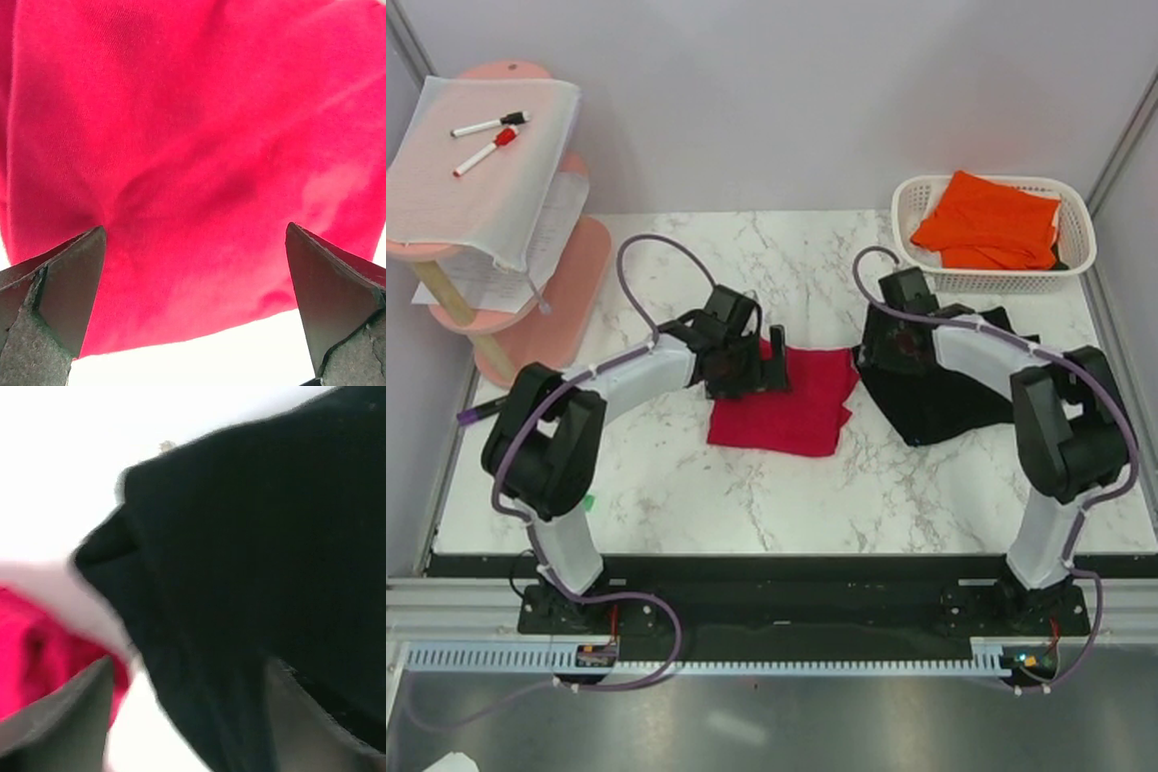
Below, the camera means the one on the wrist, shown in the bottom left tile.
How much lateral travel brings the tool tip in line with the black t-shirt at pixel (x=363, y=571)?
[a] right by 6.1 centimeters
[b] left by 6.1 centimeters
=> a
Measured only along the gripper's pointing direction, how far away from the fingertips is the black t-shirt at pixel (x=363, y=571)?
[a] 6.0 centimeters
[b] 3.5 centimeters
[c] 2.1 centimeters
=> c
